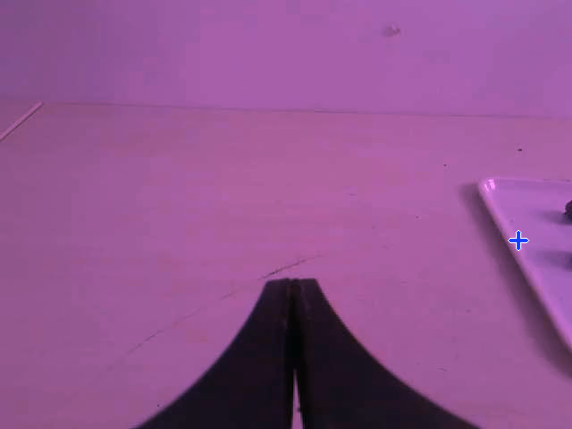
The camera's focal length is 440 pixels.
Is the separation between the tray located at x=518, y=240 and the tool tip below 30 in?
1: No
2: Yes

2

